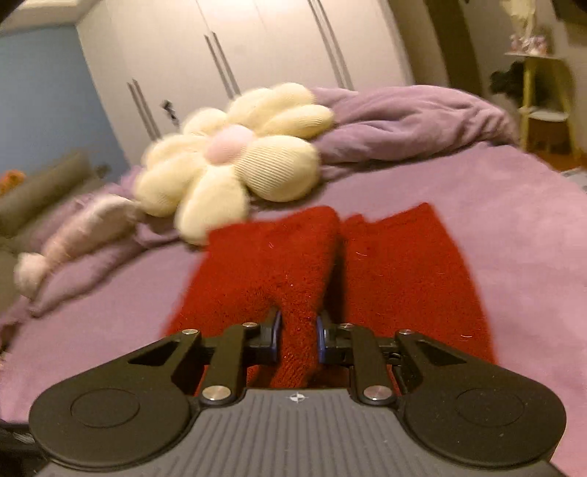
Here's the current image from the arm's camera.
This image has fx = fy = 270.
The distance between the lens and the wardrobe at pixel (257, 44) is 1552 millimetres.
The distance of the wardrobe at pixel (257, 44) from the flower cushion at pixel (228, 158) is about 1562 millimetres.
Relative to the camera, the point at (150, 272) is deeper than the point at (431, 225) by 310 millimetres.
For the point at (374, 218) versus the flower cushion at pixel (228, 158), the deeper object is the flower cushion at pixel (228, 158).
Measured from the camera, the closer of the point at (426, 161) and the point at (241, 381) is the point at (241, 381).
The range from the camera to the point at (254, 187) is 555 millimetres.
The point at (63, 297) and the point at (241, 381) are 896 millimetres apart.
